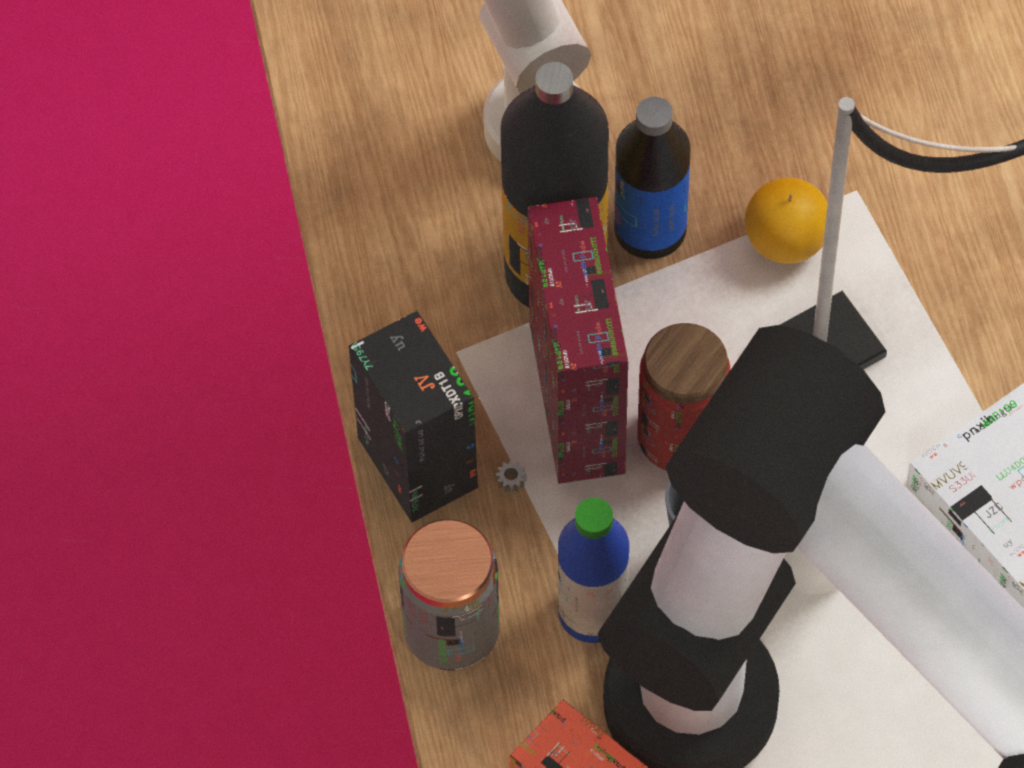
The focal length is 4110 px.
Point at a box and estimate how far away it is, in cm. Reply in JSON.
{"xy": [577, 339], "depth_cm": 327.0}
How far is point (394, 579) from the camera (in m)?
3.40
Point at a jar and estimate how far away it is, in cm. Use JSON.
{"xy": [676, 386], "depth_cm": 332.0}
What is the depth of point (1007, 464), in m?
3.40
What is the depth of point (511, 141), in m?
3.31
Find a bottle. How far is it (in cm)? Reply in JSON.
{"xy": [652, 182], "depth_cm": 342.0}
